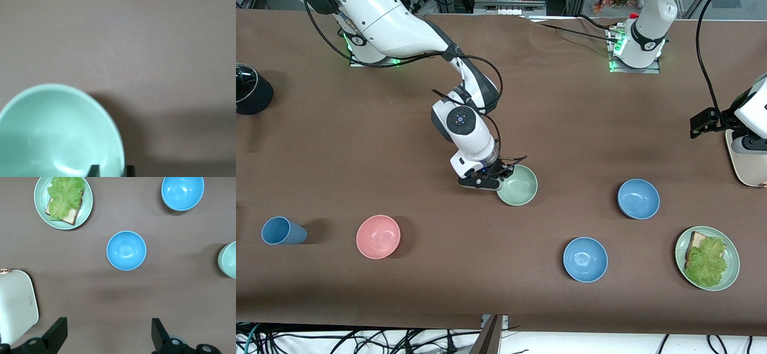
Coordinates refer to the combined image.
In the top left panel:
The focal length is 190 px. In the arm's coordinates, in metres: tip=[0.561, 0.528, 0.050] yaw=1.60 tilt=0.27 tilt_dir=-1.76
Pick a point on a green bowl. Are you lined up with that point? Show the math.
Green bowl: at (51, 136)
Going straight down, the gripper lands at: (118, 170)
Gap right in the image ~ -0.079 m
Gap up in the image ~ 0.027 m
Image right, in the arm's axes = (cos(yaw), sin(yaw)) = (cos(1.60), sin(1.60)) = (-0.029, 1.000)
Image up, in the arm's axes = (-sin(yaw), cos(yaw)) = (-1.000, -0.029)
Move = gap right * image right + gap up * image up = -0.079 * (-0.029, 1.000) + 0.027 * (-1.000, -0.029) = (-0.025, -0.080) m
New position = tip + move = (0.561, 0.528) + (-0.025, -0.080) = (0.536, 0.448) m
Distance to move = sqrt((-0.025)**2 + (-0.080)**2) = 0.084 m
Lined up (within 0.02 m)? 0.084 >= 0.02, so no
